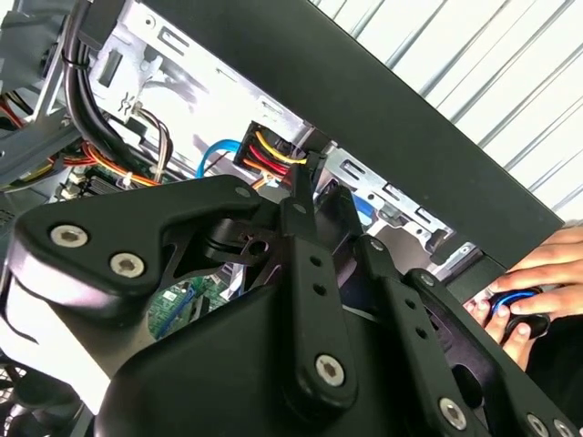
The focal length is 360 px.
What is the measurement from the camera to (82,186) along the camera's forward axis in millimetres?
325

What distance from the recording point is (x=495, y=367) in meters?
0.094

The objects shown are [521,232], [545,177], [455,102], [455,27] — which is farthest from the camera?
[545,177]

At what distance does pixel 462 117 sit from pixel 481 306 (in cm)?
22.6

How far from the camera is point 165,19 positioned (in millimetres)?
132

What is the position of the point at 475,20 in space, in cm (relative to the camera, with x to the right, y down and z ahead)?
(14.9, -15.8, 28.7)

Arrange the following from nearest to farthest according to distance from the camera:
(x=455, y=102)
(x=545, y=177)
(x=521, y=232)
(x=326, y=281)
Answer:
(x=326, y=281), (x=521, y=232), (x=455, y=102), (x=545, y=177)

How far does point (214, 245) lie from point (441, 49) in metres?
0.282

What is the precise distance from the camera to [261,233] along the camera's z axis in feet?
0.375

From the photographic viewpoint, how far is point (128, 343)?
6.8 cm

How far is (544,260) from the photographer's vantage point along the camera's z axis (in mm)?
373

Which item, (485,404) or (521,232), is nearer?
(485,404)

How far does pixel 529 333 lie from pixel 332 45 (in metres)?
0.408

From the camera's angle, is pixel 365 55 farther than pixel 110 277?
Yes

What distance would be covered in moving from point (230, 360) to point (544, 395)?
0.265ft

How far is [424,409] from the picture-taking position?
6.6 cm

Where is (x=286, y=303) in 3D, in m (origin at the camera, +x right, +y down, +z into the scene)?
(-0.001, 0.020, 0.081)

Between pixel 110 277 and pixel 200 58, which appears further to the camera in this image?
pixel 200 58

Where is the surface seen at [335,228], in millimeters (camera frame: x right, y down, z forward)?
(18, 5, 146)

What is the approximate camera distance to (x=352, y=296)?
0.117m

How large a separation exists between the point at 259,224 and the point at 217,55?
0.071 metres

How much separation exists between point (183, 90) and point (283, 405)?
0.301 meters

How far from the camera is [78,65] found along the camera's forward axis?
0.562 feet
